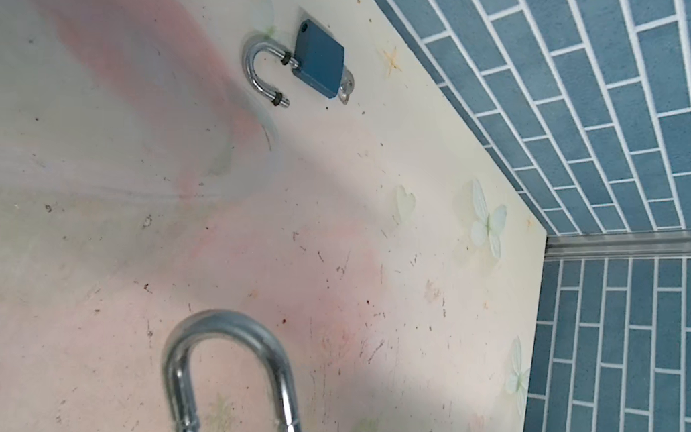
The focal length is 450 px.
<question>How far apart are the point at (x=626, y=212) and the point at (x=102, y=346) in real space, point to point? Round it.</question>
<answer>About 69 centimeters</answer>
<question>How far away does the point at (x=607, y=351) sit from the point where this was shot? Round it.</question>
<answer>About 67 centimeters</answer>
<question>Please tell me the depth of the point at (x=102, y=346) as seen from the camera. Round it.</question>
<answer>About 28 centimeters</answer>
